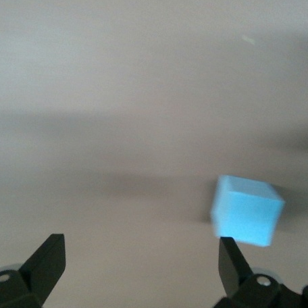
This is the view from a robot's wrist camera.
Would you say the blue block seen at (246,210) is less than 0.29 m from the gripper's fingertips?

Yes

